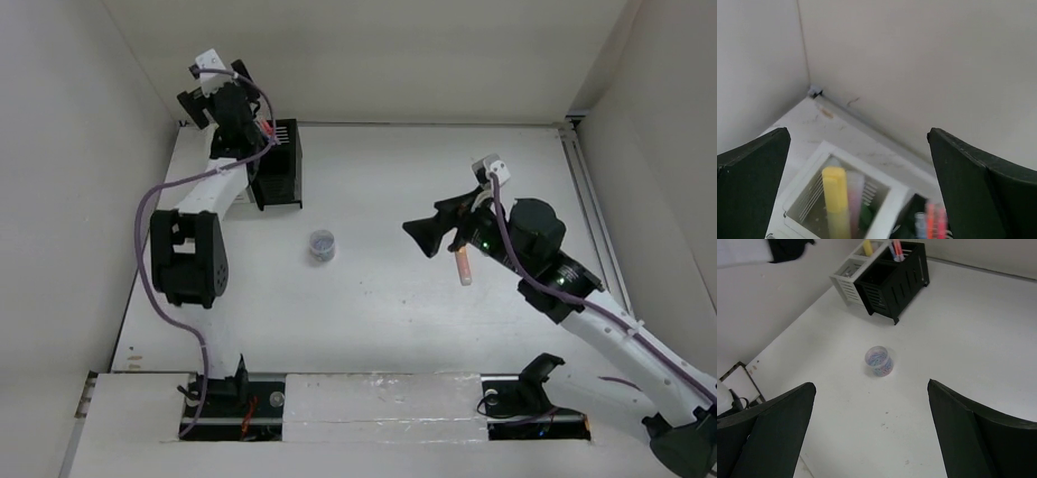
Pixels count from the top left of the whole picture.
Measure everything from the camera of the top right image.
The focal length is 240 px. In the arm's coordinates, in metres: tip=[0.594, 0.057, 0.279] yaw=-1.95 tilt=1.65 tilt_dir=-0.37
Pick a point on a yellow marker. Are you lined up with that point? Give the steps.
Yellow marker: at (834, 194)
Where the gripper would land if lowered straight down: (841, 203)
Gap right in the image ≈ -0.008 m
Gap up in the image ≈ 0.006 m
Image right, in the arm's axes = (cos(yaw), sin(yaw)) = (cos(-1.95), sin(-1.95)) = (-0.370, -0.929)
Image up, in the arm's axes = (-sin(yaw), cos(yaw)) = (0.929, -0.370)
Move = gap right × image right + gap up × image up = -0.008 × (-0.370, -0.929) + 0.006 × (0.929, -0.370) = (0.009, 0.005) m
Goal = tip + move = (0.594, 0.057) + (0.009, 0.005) = (0.603, 0.062) m
Length of the move = √(0.009² + 0.005²) = 0.010 m
Lined up (within 0.02 m)? 0.010 < 0.02, so yes
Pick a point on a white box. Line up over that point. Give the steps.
White box: at (899, 196)
Where the gripper would land if lowered straight down: (841, 203)
Gap right in the image ≈ 0.057 m
Gap up in the image ≈ 0.005 m
Image right, in the arm's axes = (cos(yaw), sin(yaw)) = (cos(-1.95), sin(-1.95)) = (-0.370, -0.929)
Image up, in the arm's axes = (-sin(yaw), cos(yaw)) = (0.929, -0.370)
Move = gap right × image right + gap up × image up = 0.057 × (-0.370, -0.929) + 0.005 × (0.929, -0.370) = (-0.016, -0.055) m
Goal = tip + move = (0.594, 0.057) + (-0.016, -0.055) = (0.578, 0.002) m
Length of the move = √((-0.016)² + (-0.055)²) = 0.057 m
Lined up already (within 0.02 m)? 0.057 ≥ 0.02, so no
